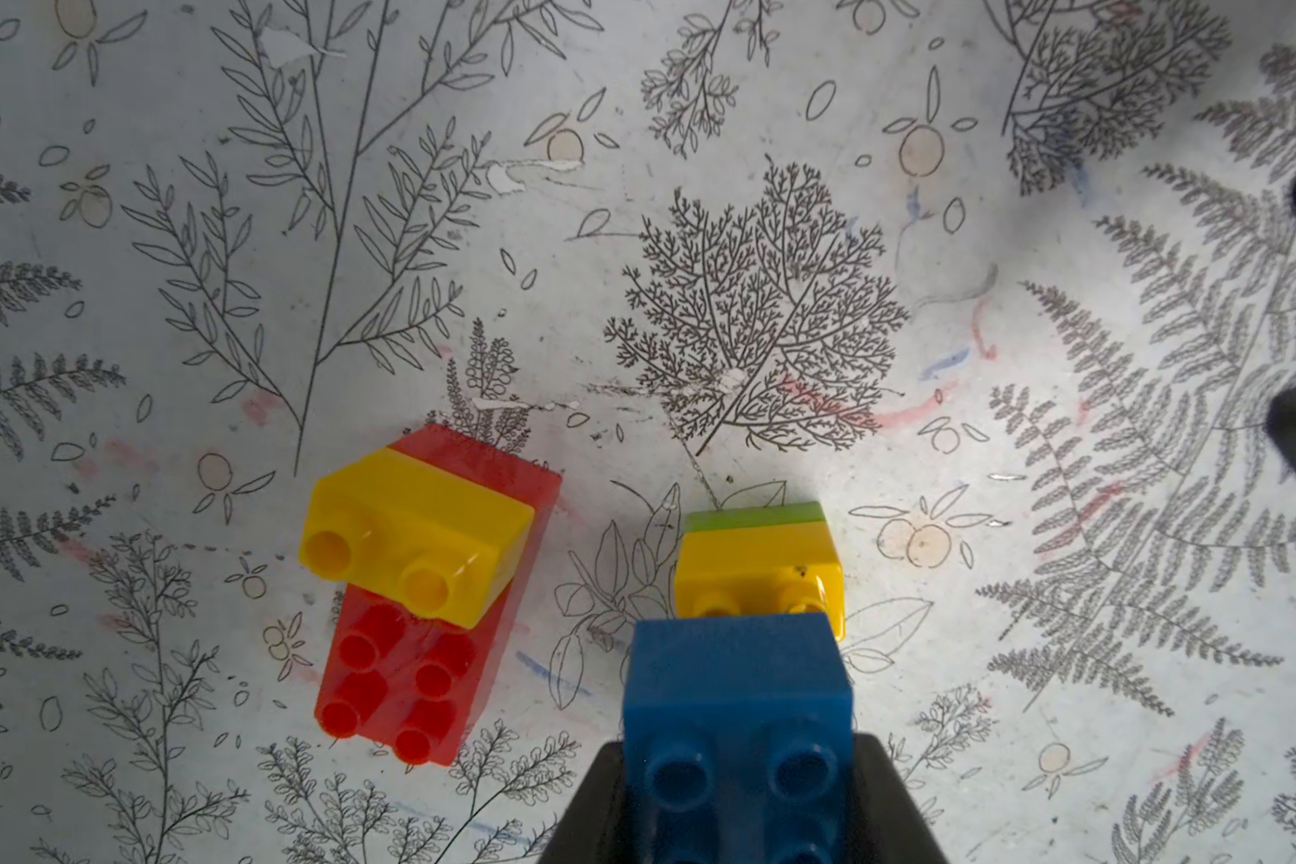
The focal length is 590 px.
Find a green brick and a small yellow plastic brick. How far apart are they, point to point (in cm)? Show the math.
Green brick: pixel (799, 512), depth ≈ 13.3 cm
Small yellow plastic brick: pixel (770, 570), depth ≈ 11.0 cm
Gap across the image ≈ 1.1 cm
Depth gap = 13.3 - 11.0 = 2.3 cm
Straight-line distance = √(gap across the image² + depth gap²) = √(1.1² + 2.3²) = 2.5 cm
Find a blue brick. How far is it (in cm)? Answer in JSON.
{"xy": [741, 697], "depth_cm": 7.9}
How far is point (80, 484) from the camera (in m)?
0.14
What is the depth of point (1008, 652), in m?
0.14
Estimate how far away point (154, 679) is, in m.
0.15
